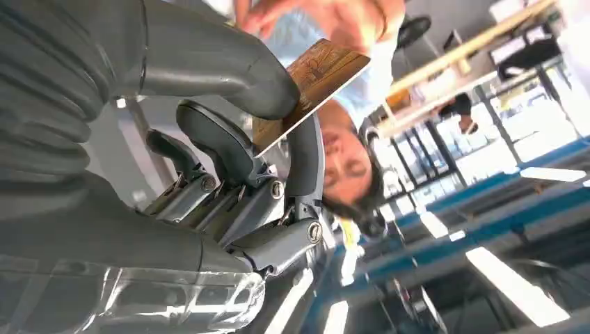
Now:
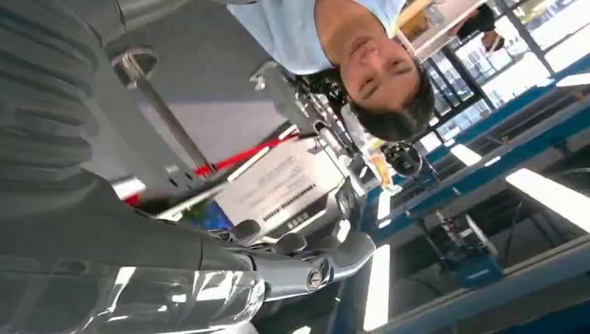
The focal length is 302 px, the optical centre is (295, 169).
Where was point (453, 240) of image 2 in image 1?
[406, 311]
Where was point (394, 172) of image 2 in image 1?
[359, 233]
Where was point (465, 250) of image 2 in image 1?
[416, 322]
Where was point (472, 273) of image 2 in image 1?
out of view
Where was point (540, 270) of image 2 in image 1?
out of view
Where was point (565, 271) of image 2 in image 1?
out of view
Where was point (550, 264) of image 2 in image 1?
out of view
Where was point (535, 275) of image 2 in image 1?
out of view
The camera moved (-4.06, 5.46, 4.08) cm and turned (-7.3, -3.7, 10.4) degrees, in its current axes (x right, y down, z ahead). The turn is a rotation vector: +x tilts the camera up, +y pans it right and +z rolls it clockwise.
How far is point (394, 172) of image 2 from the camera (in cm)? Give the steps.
Same point in image 1: (359, 233)
Lens distortion: small
With the camera's turn undone = (359, 233) rotated by (7.3, 3.7, -10.4) degrees = (386, 180)
Parallax in x = 386 − 394 = -8 px, too small to triangulate
Depth ≈ 200.9 cm
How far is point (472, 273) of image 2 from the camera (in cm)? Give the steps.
Same point in image 1: out of view, so can't triangulate
Depth ≈ 176.5 cm
